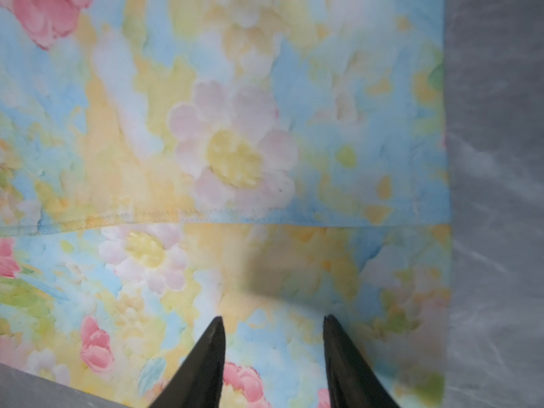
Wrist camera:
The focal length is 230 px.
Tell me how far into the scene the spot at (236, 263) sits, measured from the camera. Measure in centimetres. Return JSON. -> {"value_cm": 10.5}
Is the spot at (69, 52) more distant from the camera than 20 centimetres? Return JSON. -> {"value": false}
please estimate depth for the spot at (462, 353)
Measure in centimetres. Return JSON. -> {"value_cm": 10.7}
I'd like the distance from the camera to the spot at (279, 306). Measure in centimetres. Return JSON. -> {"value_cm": 10.4}
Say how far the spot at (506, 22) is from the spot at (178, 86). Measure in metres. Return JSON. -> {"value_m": 0.114}
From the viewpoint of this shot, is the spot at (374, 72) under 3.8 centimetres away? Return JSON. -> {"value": false}
